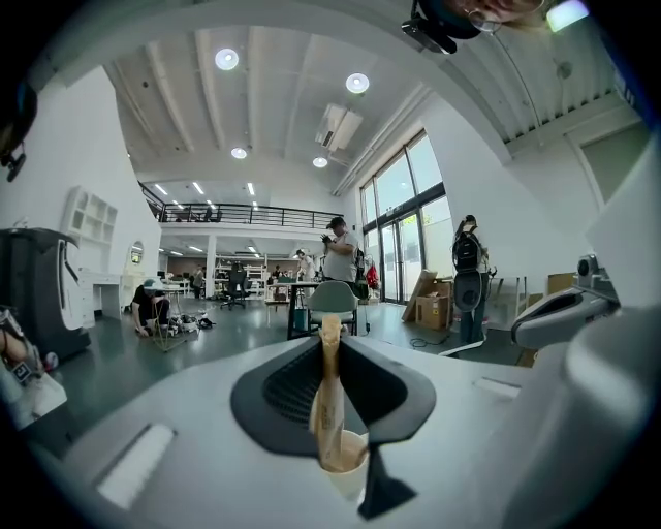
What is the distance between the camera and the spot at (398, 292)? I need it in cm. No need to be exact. 405 cm
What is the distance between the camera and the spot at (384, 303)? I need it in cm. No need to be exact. 440 cm
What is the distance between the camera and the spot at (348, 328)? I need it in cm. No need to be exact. 225 cm
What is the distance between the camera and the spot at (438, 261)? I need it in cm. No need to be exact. 297 cm
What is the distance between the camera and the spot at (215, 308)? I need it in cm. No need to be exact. 345 cm
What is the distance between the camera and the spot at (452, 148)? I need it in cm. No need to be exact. 213 cm
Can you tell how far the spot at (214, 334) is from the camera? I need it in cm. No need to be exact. 181 cm
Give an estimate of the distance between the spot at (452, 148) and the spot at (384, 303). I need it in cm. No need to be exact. 418 cm
